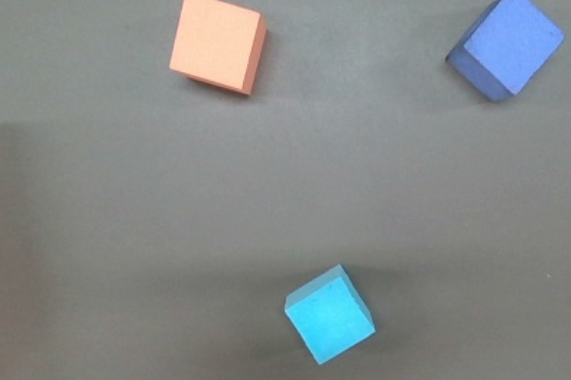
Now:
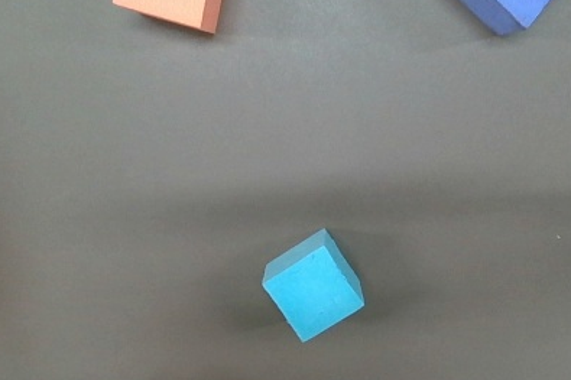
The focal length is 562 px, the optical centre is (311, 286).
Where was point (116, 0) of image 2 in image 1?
[172, 66]
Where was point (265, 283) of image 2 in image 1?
[287, 310]
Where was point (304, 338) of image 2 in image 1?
[320, 361]
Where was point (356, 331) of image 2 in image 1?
[366, 359]
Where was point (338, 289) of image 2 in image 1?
[352, 316]
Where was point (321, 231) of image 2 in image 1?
[337, 266]
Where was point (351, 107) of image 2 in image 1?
[365, 159]
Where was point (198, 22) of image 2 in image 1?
[240, 85]
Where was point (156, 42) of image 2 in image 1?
[199, 101]
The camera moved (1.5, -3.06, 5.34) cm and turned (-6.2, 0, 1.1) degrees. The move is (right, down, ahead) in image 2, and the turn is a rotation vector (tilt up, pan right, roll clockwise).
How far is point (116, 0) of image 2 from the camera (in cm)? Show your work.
Match in image 1: (172, 66)
Lens distortion: small
Without the rotation = (172, 66) rotated by (6.2, 0, -1.1) degrees = (160, -5)
Shift in x = 160 − 116 = 44 px
Pixels from centre = 160 − 311 = -151 px
Depth = (focal length × move right − pixels from centre × move ahead) / shift = (562 × 1.5 − (-151) × 5.34) / 44 = (843 − (-806.34)) / 44 = 1649.34 / 44 = 37.5 cm
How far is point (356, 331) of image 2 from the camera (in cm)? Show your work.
Match in image 1: (366, 359)
Lens distortion: small
Without the rotation = (366, 359) rotated by (6.2, 0, -1.1) degrees = (366, 297)
Shift in y = 297 − 331 = -34 px
Pixels from centre = 297 − 286 = 11 px
Depth = (focal length × move down − pixels from centre × move ahead) / shift = (562 × (-3.06) − 11 × 5.34) / (-34) = (-1719.72 − 58.74) / (-34) = -1778.46 / (-34) = 52.3 cm
